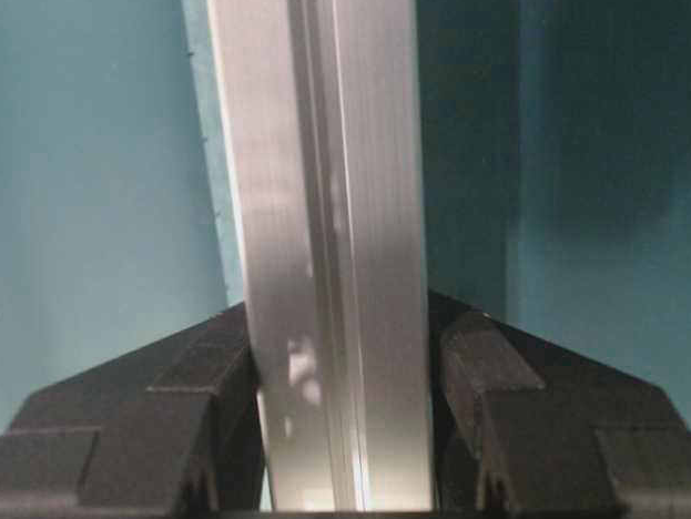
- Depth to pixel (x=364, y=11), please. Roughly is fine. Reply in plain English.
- The scene depth at pixel (x=364, y=11) is 100 millimetres.
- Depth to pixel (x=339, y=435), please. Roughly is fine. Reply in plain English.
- The distance between the lens and pixel (x=339, y=435) is 119 millimetres.
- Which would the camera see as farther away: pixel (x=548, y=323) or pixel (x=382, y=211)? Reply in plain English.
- Checking pixel (x=548, y=323) against pixel (x=382, y=211), the farther from the camera turns out to be pixel (x=548, y=323).
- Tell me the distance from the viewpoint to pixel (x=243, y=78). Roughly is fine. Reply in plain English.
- Seen from the camera, pixel (x=243, y=78) lies at a depth of 102 millimetres.
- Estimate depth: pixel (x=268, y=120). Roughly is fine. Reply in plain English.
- Pixel (x=268, y=120) has a depth from the camera of 103 millimetres.
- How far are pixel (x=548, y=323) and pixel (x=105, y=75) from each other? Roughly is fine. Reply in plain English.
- The estimated distance from pixel (x=105, y=75) to pixel (x=548, y=323) is 119 millimetres.
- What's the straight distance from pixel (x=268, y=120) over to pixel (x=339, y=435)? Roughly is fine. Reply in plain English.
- distance from pixel (x=268, y=120) to pixel (x=339, y=435) is roughly 53 millimetres
